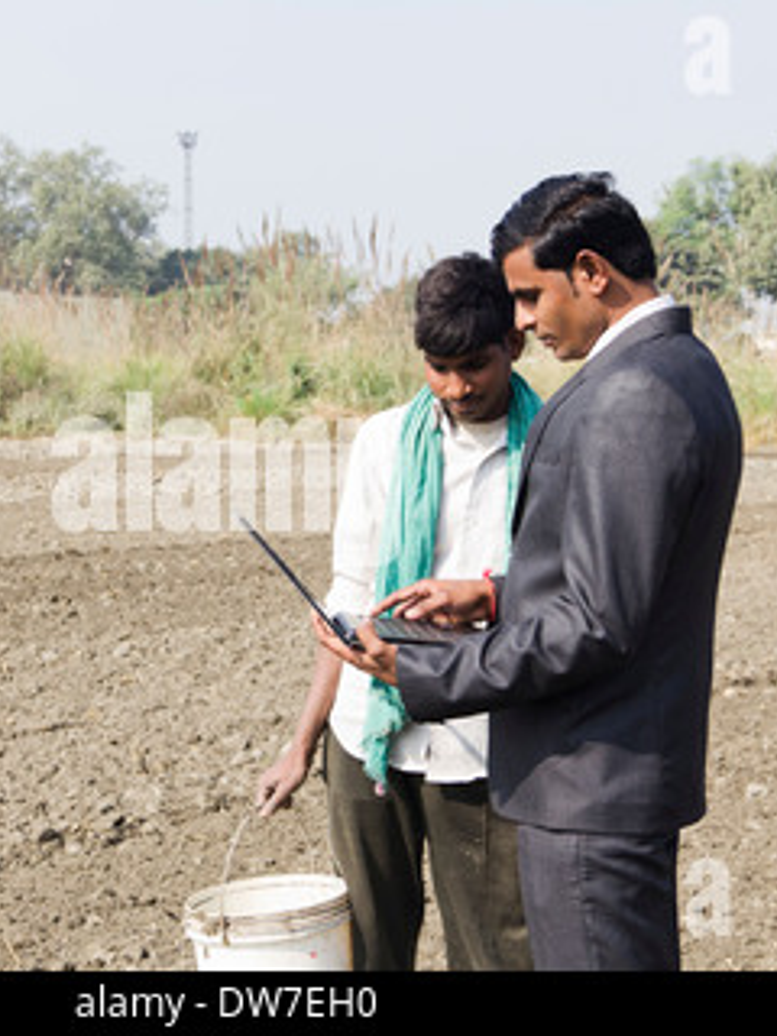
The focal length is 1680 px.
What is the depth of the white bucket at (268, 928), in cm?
302.2
